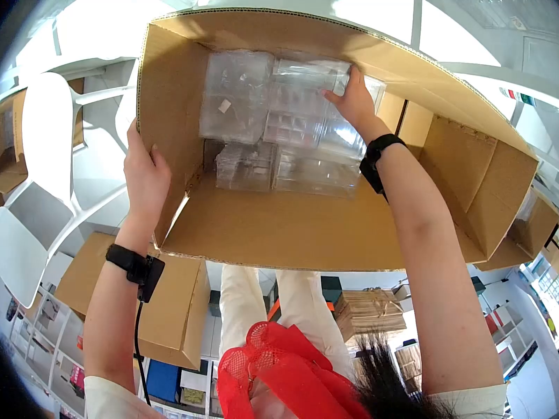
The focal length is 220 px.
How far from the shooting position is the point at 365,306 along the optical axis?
3.597ft

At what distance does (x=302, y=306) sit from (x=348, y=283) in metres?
0.90

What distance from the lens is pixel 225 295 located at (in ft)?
1.98

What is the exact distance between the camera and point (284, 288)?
20.64 inches

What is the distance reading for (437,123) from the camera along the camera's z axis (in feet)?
2.10

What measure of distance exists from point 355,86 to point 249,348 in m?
0.59

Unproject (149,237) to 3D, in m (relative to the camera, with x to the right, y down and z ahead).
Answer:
(-0.169, 0.035, 0.239)

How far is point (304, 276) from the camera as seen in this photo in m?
0.50

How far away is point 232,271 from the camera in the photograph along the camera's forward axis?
0.70 m

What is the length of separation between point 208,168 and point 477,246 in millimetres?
827

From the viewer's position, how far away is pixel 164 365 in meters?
0.78

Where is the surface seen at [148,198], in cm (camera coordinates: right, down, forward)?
(-16.5, -1.4, 23.2)

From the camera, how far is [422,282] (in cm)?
16.9

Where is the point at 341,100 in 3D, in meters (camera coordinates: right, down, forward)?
(0.111, -0.204, 0.350)

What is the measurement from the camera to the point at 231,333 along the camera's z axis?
1.567 feet
